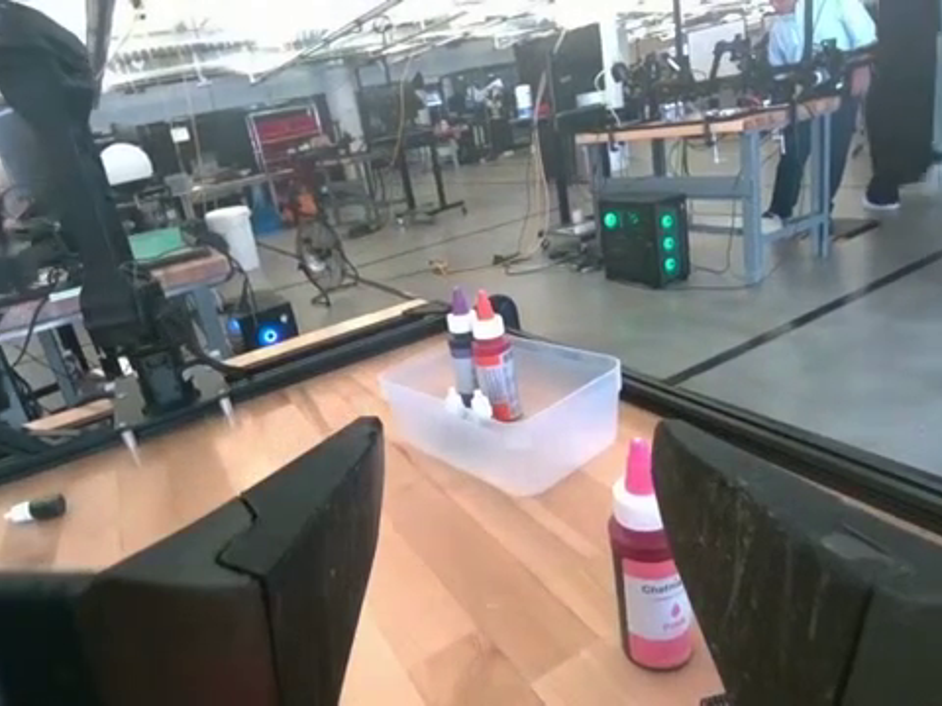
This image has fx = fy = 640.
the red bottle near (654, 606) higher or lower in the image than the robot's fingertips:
lower
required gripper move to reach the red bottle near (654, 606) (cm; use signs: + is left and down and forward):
(-8.3, +16.2, +14.0)
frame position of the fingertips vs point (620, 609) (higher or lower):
higher
